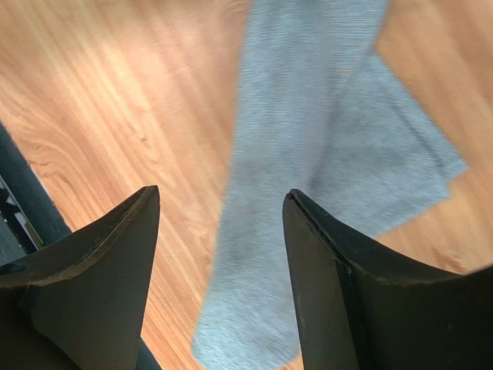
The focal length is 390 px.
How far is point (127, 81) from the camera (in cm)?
23.5
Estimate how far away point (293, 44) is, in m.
0.215
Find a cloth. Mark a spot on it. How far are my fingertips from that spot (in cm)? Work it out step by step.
Where the fingertips would meet: at (219, 196), depth ~ 14.9 cm
Cloth: at (338, 139), depth ~ 22.2 cm
Forward = object depth - fingertip depth = 22.2 - 14.9 = 7.3 cm
Right of the fingertips ~ 6.8 cm
Down from the fingertips ~ -2.4 cm
Straight-line distance = sqrt(forward**2 + right**2 + down**2) = sqrt(7.3**2 + 6.8**2 + (-2.4)**2) = 10.3 cm
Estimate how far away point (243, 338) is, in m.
0.259
